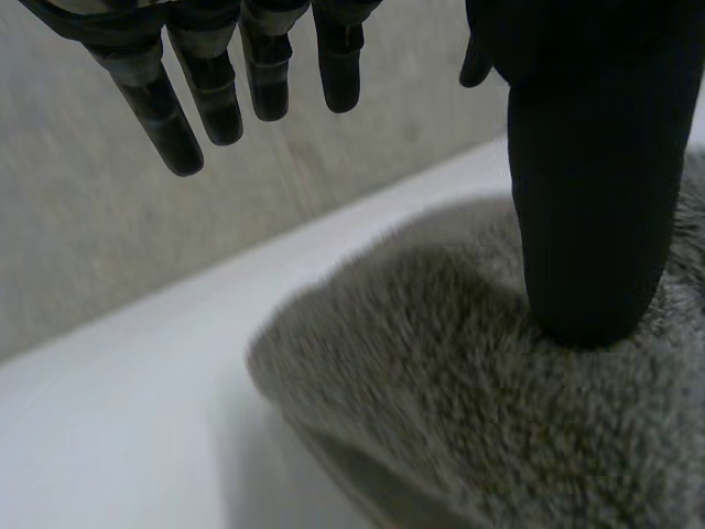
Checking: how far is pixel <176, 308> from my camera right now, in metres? 0.519
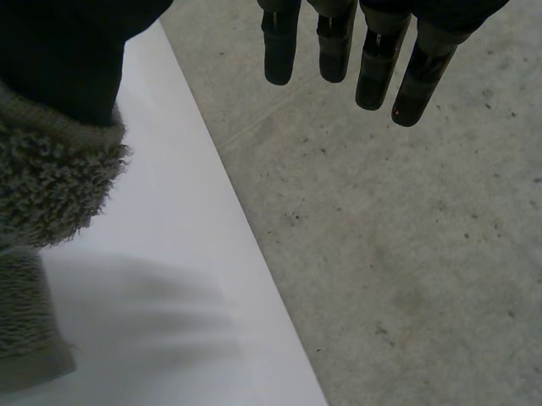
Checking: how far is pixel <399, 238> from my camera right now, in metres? 0.456
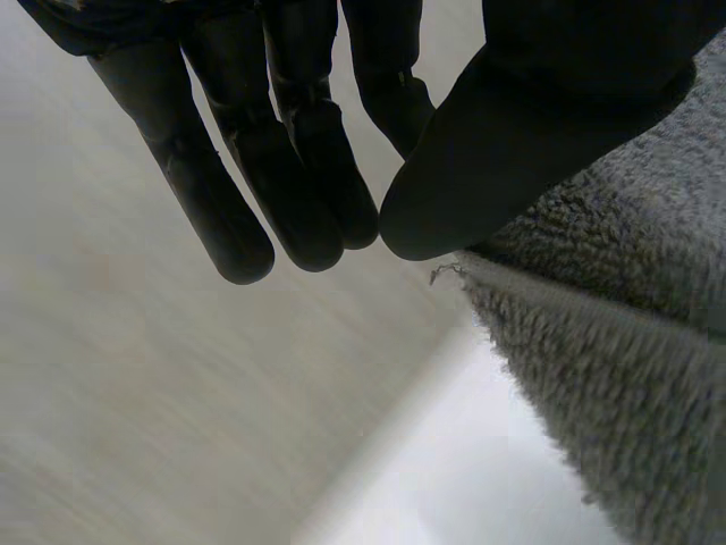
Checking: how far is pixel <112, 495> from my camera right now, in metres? 0.491
